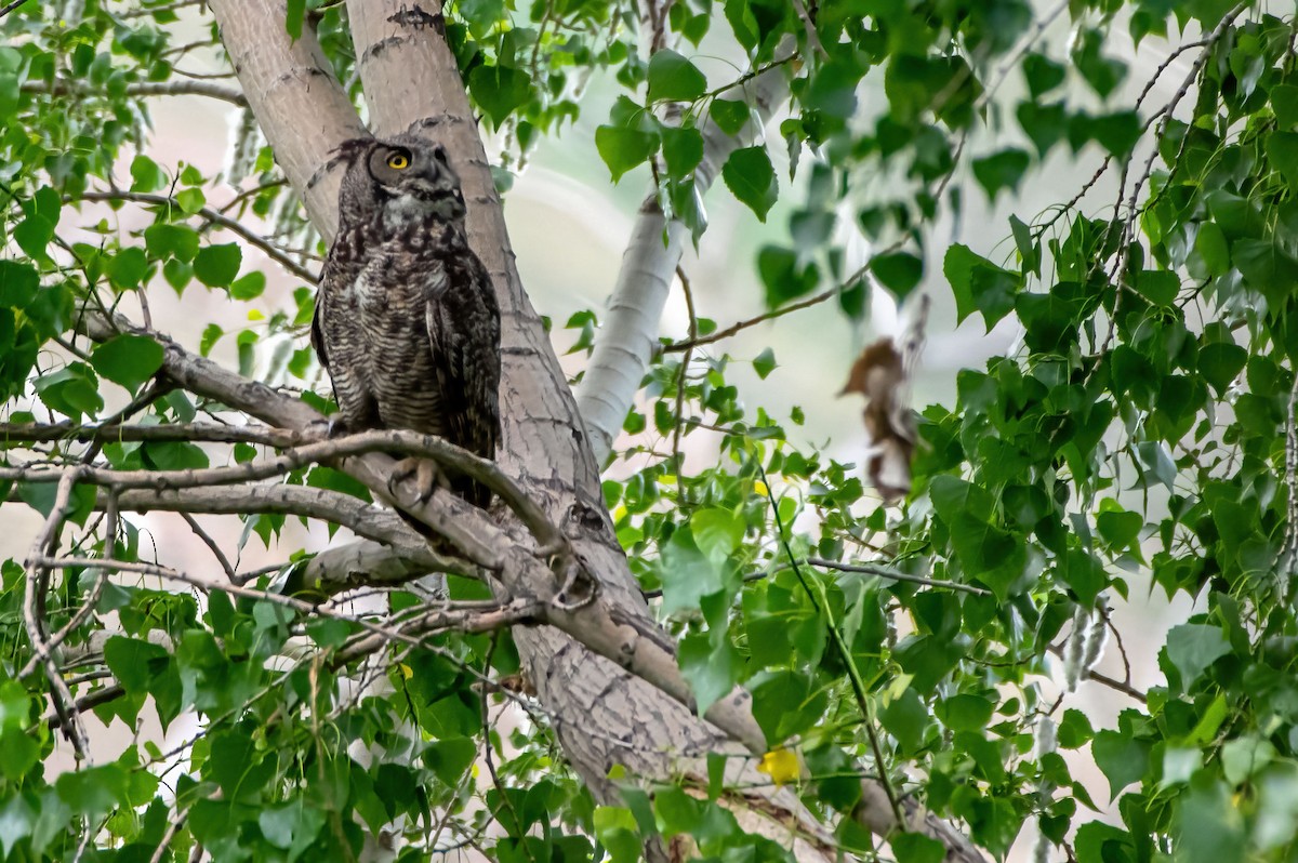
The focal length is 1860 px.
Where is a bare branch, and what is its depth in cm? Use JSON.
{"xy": [656, 280], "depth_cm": 277.1}
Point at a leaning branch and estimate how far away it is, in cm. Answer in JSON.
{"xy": [212, 218], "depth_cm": 237.4}
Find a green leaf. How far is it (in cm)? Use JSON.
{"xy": [979, 286], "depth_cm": 173.7}
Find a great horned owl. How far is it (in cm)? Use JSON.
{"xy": [410, 304], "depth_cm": 231.0}
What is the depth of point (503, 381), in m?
2.338
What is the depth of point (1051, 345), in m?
1.764
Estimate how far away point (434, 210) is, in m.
2.301
